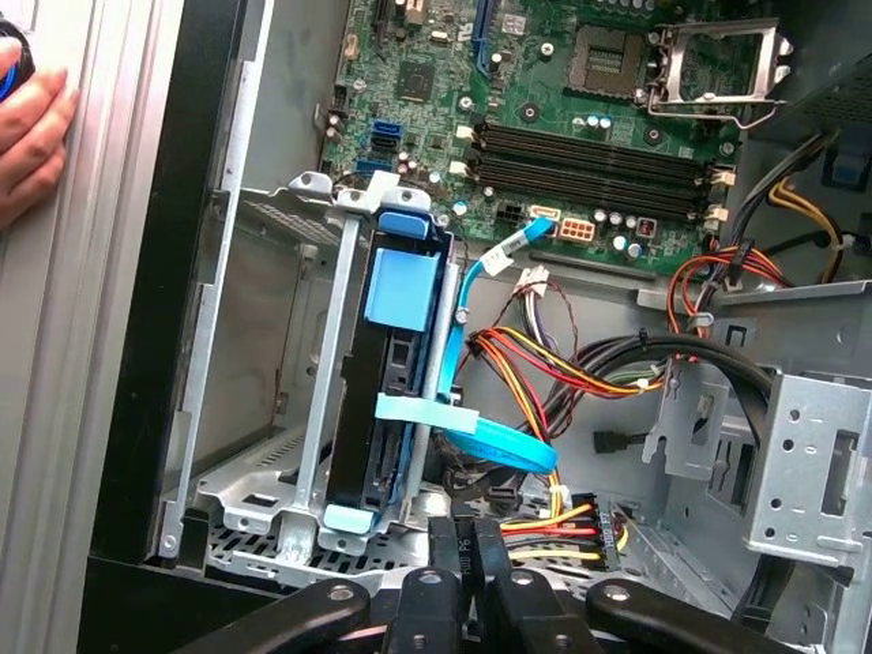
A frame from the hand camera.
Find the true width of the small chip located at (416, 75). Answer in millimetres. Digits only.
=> 21
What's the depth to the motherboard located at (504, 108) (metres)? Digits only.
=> 0.32
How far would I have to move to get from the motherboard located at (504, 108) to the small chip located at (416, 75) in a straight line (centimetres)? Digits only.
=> 6
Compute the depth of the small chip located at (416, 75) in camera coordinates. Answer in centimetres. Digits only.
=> 32
